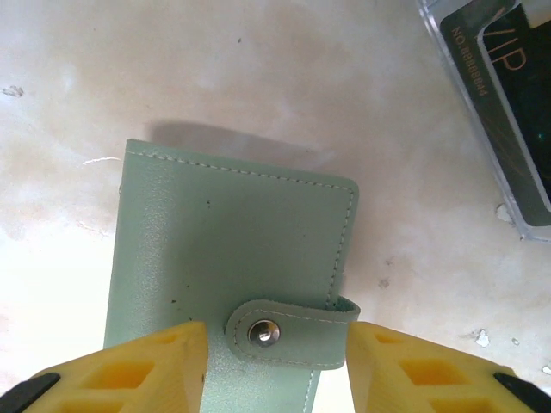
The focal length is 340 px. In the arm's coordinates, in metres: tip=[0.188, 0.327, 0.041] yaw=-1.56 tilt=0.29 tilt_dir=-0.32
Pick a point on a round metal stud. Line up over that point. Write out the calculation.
Round metal stud: at (264, 331)
Going straight down, the gripper lands at: (275, 323)
Gap right in the picture ≈ -0.003 m
Gap up in the picture ≈ -0.002 m
Picture right, in the arm's axes = (cos(yaw), sin(yaw)) = (cos(-1.56), sin(-1.56)) = (0.011, -1.000)
Picture up, in the arm's axes = (-sin(yaw), cos(yaw)) = (1.000, 0.011)
Move = gap right × picture right + gap up × picture up = -0.003 × (0.011, -1.000) + (-0.002) × (1.000, 0.011) = (-0.002, 0.003) m
Goal = tip + move = (0.188, 0.327) + (-0.002, 0.003) = (0.186, 0.330) m
Distance to move = √((-0.002)² + 0.003²) = 0.004 m
Lined up already (within 0.02 m)? 0.004 < 0.02, so yes
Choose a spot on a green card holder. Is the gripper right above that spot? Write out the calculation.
Green card holder: at (230, 244)
Going straight down, the gripper lands at: (275, 323)
Gap right in the picture ≈ -0.013 m
Gap up in the picture ≈ 0.024 m
Picture right, in the arm's axes = (cos(yaw), sin(yaw)) = (cos(-1.56), sin(-1.56)) = (0.011, -1.000)
Picture up, in the arm's axes = (-sin(yaw), cos(yaw)) = (1.000, 0.011)
Move = gap right × picture right + gap up × picture up = -0.013 × (0.011, -1.000) + 0.024 × (1.000, 0.011) = (0.024, 0.013) m
Goal = tip + move = (0.188, 0.327) + (0.024, 0.013) = (0.212, 0.340) m
Distance to move = √(0.024² + 0.013²) = 0.027 m
Lined up (within 0.02 m)? 0.027 ≥ 0.02, so no
